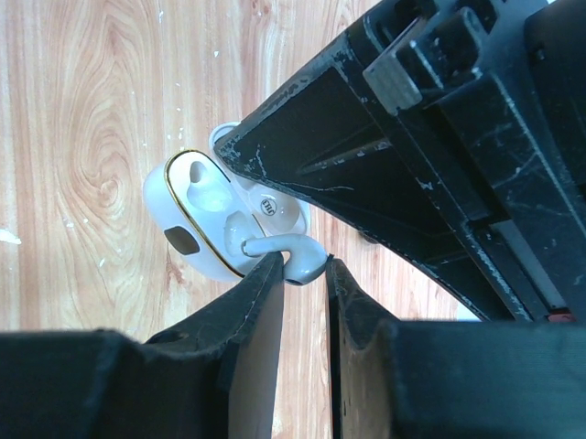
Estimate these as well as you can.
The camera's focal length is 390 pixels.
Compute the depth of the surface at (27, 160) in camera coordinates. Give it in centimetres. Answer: Looks like 19.2 centimetres.
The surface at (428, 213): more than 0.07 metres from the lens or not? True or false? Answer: true
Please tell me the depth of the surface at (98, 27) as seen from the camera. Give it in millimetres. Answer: Looks like 207 millimetres.
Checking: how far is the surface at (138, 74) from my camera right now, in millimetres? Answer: Approximately 225 millimetres.
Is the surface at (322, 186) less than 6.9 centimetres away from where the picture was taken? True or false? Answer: false
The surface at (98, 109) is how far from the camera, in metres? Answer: The depth is 0.212 metres.
